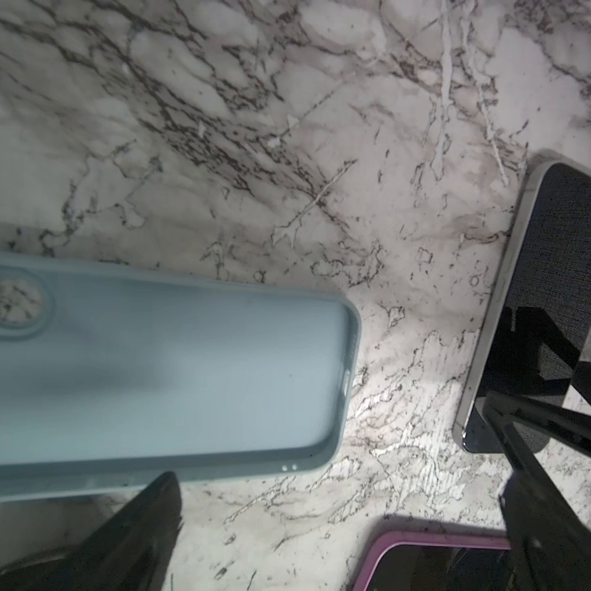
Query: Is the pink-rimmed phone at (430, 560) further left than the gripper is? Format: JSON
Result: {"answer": false}
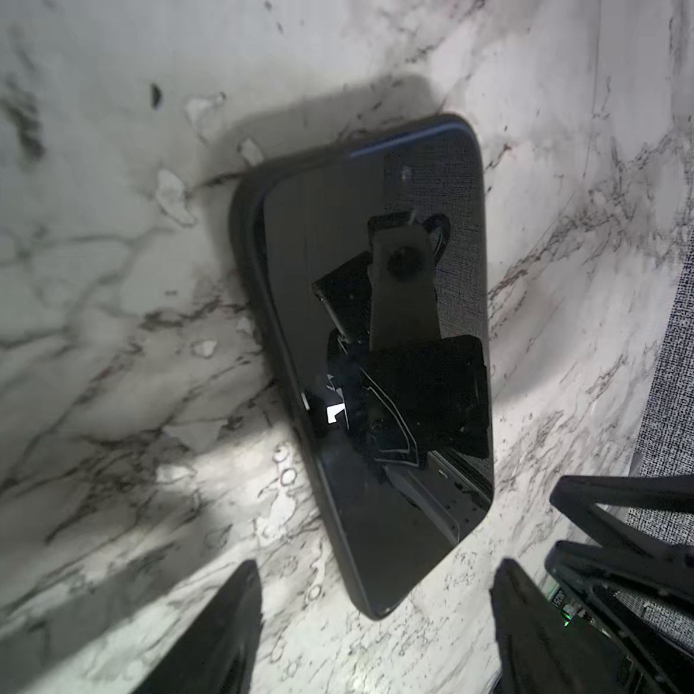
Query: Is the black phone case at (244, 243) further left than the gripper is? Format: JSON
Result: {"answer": true}
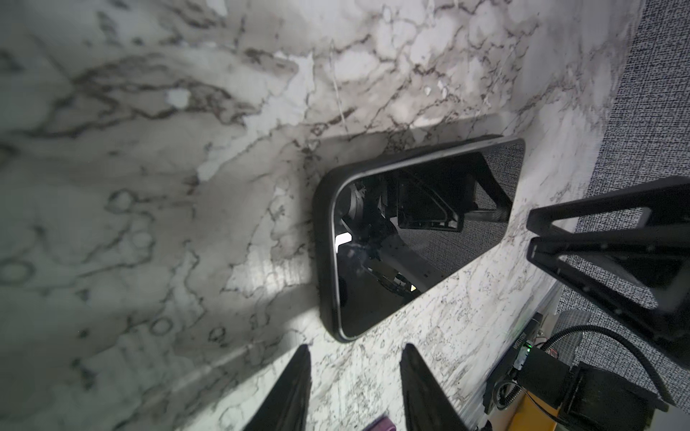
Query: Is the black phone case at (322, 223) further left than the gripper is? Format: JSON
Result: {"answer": true}
